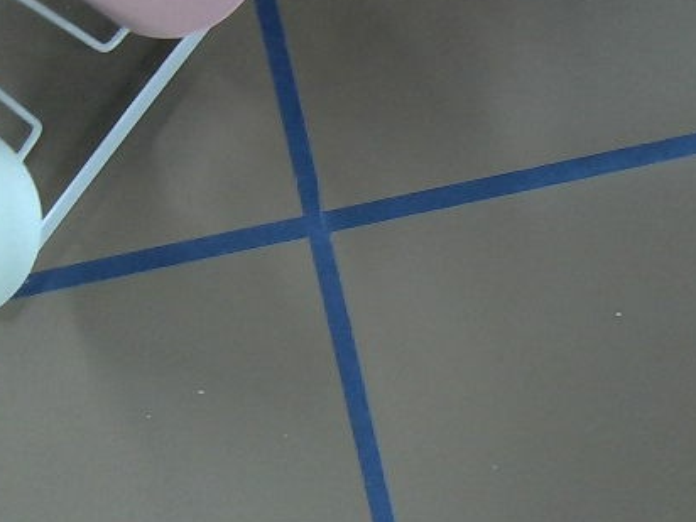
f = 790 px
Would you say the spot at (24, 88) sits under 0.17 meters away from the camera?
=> no
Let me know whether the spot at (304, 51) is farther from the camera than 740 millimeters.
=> no
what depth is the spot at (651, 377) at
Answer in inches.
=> It's 13.6 inches away.
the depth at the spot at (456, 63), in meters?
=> It's 0.356 meters away.
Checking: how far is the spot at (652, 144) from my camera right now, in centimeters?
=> Estimated at 34.9 centimeters.
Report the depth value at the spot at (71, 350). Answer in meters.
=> It's 0.361 meters away.
